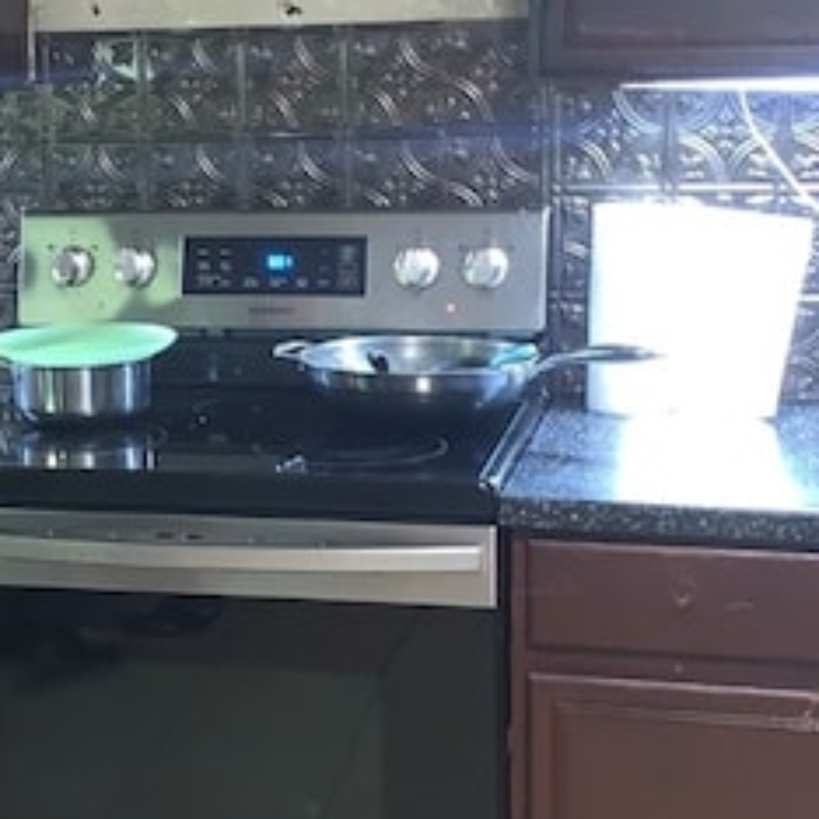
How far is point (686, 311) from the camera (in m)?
3.037
